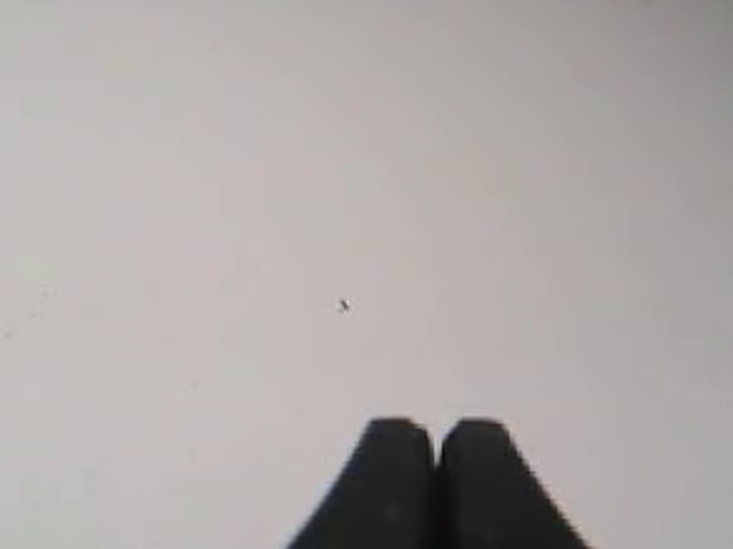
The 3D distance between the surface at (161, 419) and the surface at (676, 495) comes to 15.7 cm.
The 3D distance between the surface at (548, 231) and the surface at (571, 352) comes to 7.1 cm.
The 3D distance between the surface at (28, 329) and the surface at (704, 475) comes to 22.2 cm.
